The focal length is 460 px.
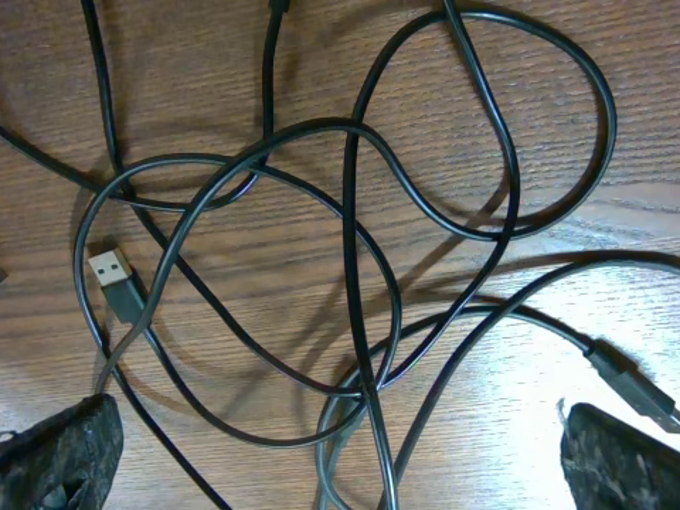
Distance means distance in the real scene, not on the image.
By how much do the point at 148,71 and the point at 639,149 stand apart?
16.9 cm

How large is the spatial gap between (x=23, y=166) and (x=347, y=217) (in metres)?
0.12

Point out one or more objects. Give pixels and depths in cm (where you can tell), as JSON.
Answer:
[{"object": "silver-tipped plug", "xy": [114, 276], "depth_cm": 18.1}, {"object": "cables", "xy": [350, 255]}]

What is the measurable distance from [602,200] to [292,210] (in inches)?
4.39

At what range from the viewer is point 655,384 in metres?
0.18

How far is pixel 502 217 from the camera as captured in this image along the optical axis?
166 millimetres

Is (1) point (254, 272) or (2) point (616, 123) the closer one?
(2) point (616, 123)

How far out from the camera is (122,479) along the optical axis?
229 mm

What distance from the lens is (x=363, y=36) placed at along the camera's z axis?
0.15 m

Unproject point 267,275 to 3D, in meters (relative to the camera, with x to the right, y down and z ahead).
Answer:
(-0.028, 0.008, 0.181)

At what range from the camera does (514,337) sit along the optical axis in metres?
0.18

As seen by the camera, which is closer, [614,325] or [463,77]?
[463,77]

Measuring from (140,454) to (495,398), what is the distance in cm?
16.8

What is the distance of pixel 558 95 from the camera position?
0.492 ft

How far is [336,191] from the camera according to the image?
167 millimetres

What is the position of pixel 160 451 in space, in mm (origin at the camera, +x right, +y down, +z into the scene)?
(-85, 94, 219)

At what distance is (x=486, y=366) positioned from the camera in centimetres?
19.1
